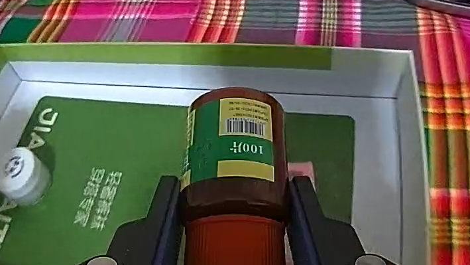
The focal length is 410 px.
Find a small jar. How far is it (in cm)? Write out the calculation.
Location: (235, 172)
Endpoints: (181, 190), (285, 190)
Apparent span = 285 − 181 = 104 px
True span ≈ 2.7 cm
Distance = focal length × true span ÷ apparent span = 410 × 2.7 ÷ 104 = 10.6 cm
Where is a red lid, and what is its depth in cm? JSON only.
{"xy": [231, 253], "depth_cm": 9.4}
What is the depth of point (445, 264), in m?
0.142
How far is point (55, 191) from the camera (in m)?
0.193
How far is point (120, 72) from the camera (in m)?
0.221
